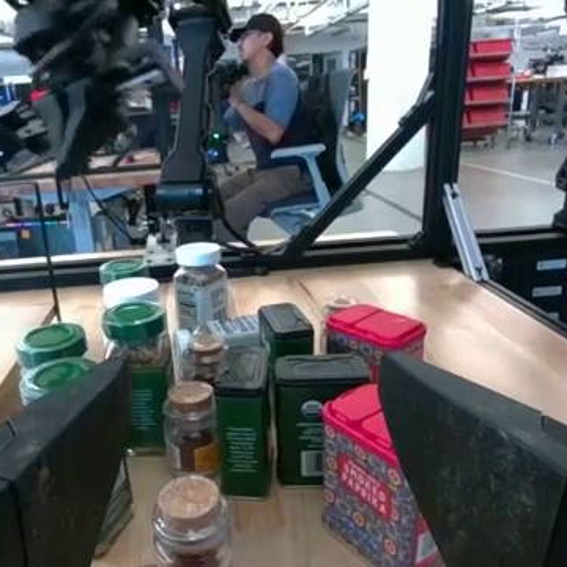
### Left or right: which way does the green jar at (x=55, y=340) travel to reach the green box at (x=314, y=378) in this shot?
right

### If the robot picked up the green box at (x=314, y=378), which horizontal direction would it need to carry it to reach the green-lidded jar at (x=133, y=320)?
left

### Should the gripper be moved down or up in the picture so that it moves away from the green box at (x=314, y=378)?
up

